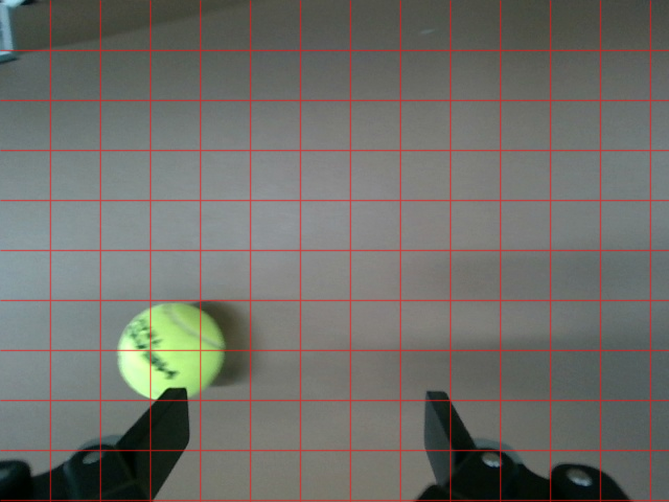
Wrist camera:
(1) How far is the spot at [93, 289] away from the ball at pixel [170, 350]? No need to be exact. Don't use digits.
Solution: Twelve centimetres
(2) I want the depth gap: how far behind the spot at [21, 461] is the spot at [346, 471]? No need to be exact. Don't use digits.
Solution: Twenty centimetres
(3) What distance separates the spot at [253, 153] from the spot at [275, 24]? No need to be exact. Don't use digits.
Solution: Ten centimetres
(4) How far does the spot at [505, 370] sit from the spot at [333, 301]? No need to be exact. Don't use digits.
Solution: Thirteen centimetres
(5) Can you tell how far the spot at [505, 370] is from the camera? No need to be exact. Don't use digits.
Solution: Twenty-eight centimetres
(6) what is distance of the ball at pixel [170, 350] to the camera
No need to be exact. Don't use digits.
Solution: Twenty-seven centimetres
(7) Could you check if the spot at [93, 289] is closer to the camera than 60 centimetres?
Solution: Yep
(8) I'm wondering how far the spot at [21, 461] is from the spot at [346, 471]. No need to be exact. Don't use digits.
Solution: Twenty-four centimetres
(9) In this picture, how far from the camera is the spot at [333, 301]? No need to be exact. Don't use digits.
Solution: Thirty centimetres
